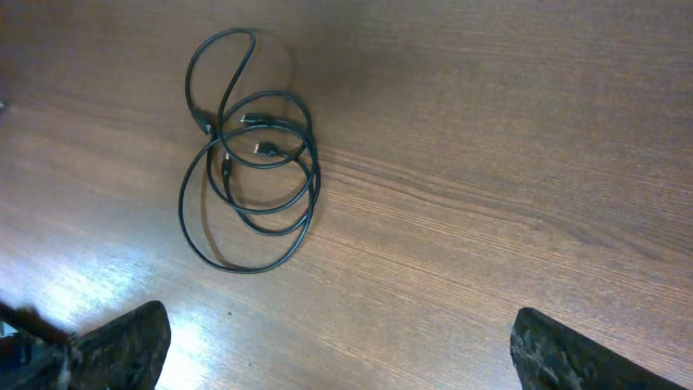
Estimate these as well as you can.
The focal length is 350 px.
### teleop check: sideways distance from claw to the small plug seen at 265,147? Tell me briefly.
That's 10.1 cm left.

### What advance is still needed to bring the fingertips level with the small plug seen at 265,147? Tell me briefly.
The small plug seen at 265,147 is 36.0 cm ahead.

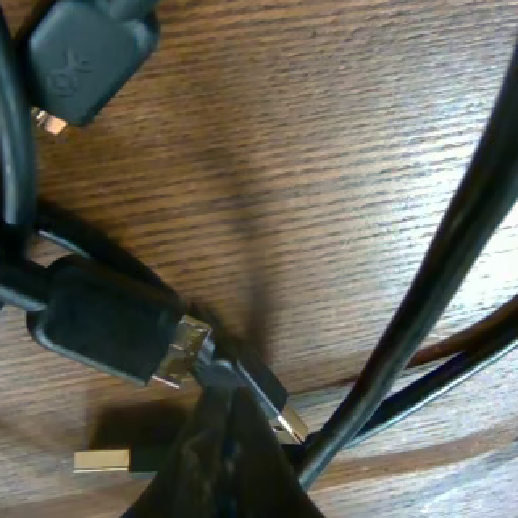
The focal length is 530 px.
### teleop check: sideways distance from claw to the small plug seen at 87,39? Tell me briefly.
That's 2.0 cm left.

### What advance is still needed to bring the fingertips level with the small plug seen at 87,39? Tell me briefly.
The small plug seen at 87,39 is 0.7 cm ahead.

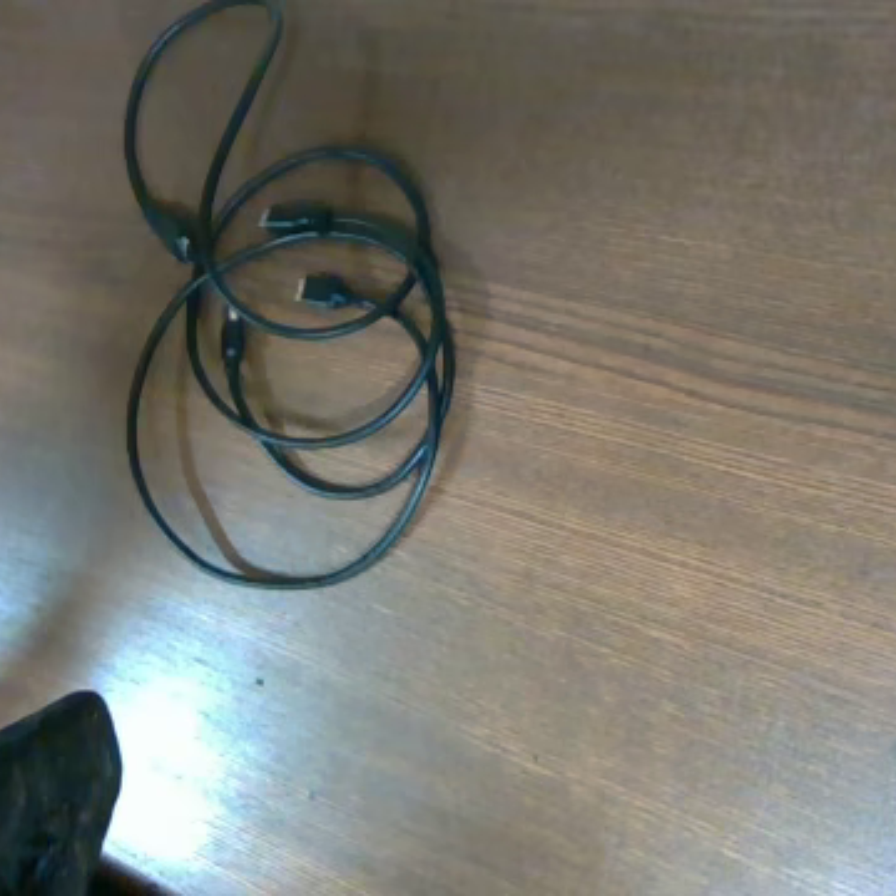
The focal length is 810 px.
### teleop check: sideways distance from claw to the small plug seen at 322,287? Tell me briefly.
That's 10.6 cm left.

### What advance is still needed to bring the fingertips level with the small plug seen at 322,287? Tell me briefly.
The small plug seen at 322,287 is 35.0 cm ahead.

